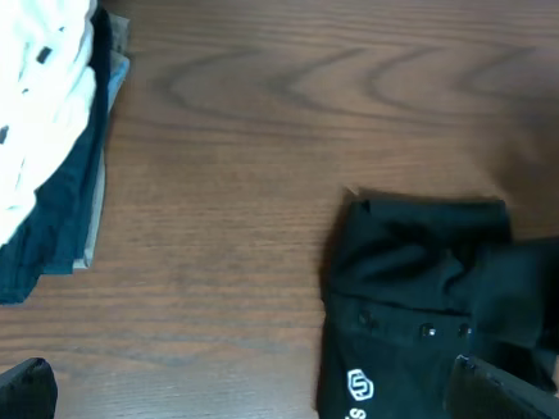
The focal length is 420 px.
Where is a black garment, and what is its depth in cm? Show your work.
Position in the image: (441, 292)
Edge pixels: (326, 323), (540, 335)
Apparent span = √((540 - 326)² + (335 - 323)²) = 214 px
Actual span ≈ 17.9 cm
Depth = focal length · actual span / apparent span = 420 · 17.9 / 214 = 35.1 cm
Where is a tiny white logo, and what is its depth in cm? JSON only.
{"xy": [360, 386], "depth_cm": 35.3}
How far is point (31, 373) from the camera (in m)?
0.09
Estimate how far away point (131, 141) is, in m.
0.38
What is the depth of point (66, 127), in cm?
26.5
